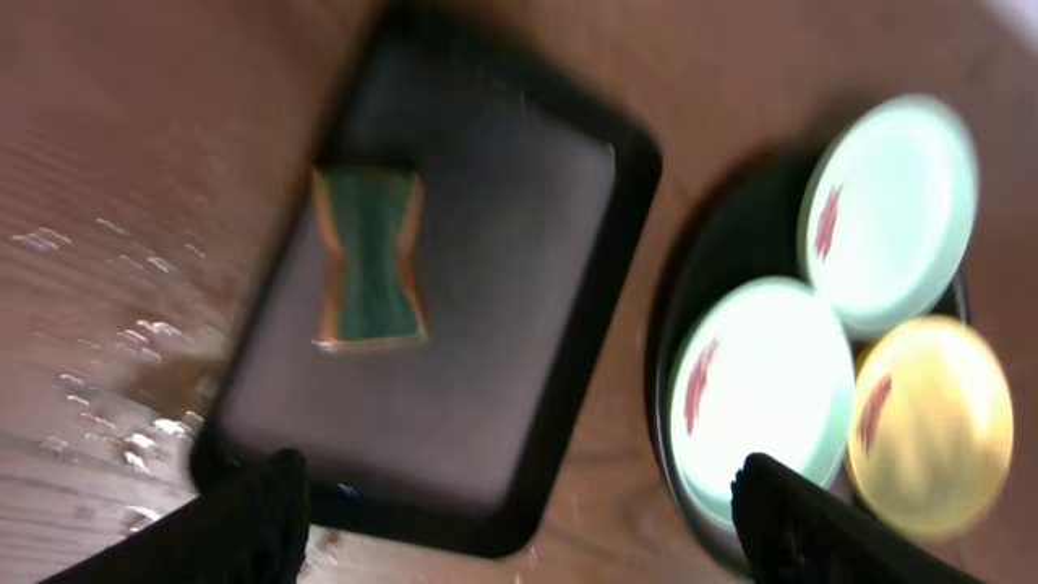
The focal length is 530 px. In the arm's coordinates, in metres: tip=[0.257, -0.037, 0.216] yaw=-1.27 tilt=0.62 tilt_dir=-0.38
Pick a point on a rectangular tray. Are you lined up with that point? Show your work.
Rectangular tray: at (427, 427)
Spot straight below the gripper: (360, 357)
Error right in the image ~ 0.039 m
Error up in the image ~ -0.043 m
Image right, in the arm's axes = (cos(yaw), sin(yaw)) = (cos(-1.27), sin(-1.27)) = (0.296, -0.955)
Image up, in the arm's axes = (-sin(yaw), cos(yaw)) = (0.955, 0.296)
Move = error right * image right + error up * image up = 0.039 * (0.296, -0.955) + (-0.043) * (0.955, 0.296) = (-0.030, -0.050) m
Target = tip + move = (0.257, -0.037) + (-0.030, -0.050) = (0.227, -0.087) m
Length of the move = sqrt((-0.030)**2 + (-0.050)**2) = 0.058 m
Lined up (within 0.02 m)? 0.058 >= 0.02, so no
